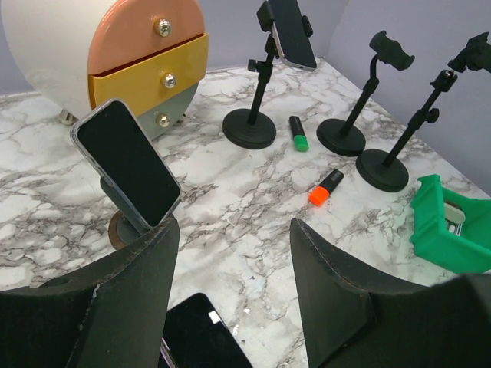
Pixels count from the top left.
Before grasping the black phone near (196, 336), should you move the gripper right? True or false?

false

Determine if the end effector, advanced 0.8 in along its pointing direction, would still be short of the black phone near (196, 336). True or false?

false

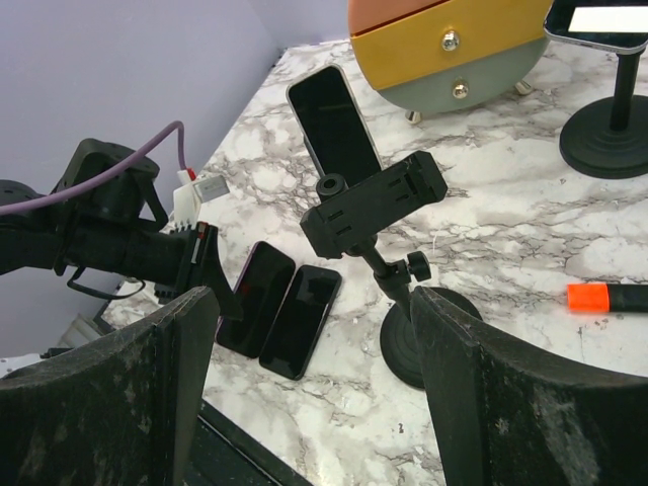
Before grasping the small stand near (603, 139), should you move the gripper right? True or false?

true

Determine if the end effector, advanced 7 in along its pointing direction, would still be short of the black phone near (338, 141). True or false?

true

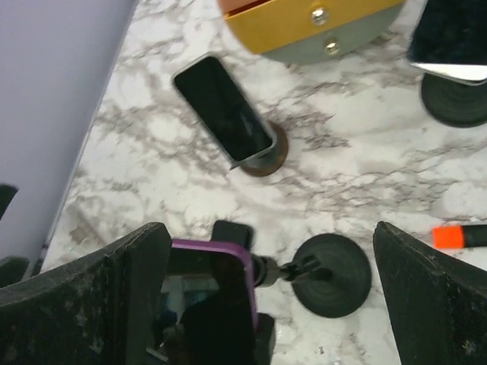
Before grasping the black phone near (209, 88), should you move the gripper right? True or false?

false

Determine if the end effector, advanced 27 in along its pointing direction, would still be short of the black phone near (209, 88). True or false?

false

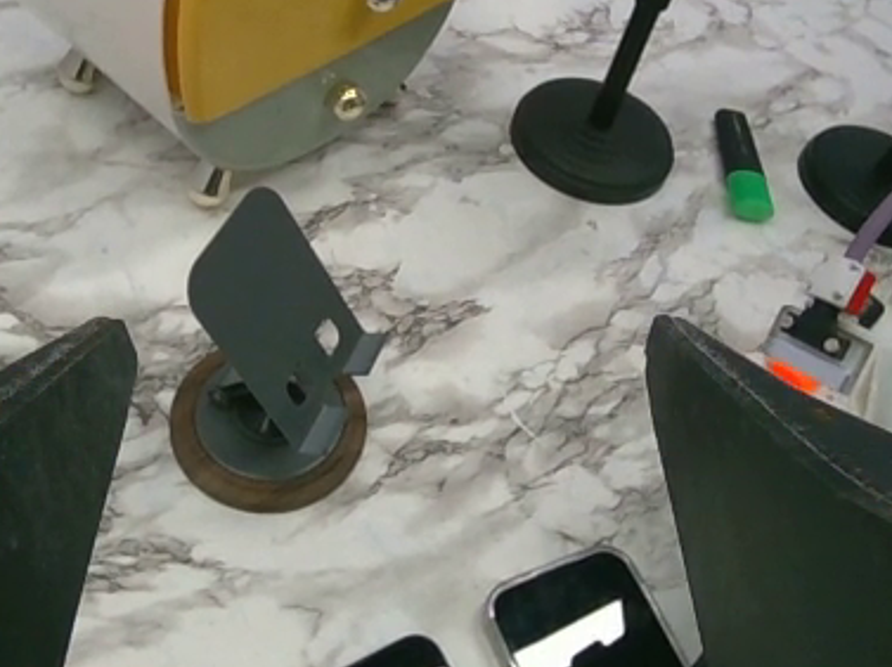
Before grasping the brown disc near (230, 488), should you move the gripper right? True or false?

false

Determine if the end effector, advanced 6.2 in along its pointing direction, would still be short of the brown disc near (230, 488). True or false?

false

